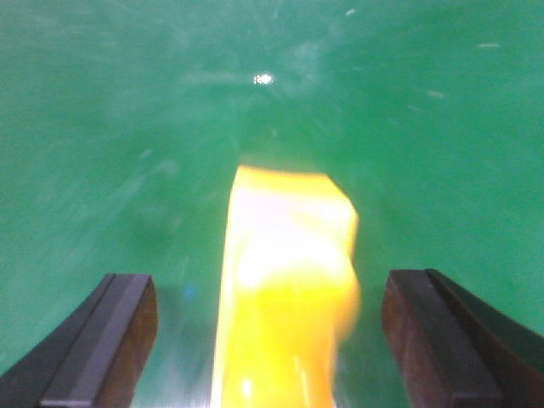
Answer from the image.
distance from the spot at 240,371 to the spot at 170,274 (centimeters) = 4.3
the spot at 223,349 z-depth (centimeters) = 13.6
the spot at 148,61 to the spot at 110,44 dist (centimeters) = 1.2
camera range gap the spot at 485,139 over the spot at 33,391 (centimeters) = 6.3
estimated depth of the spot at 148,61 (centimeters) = 13.2
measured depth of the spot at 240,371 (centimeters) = 12.2
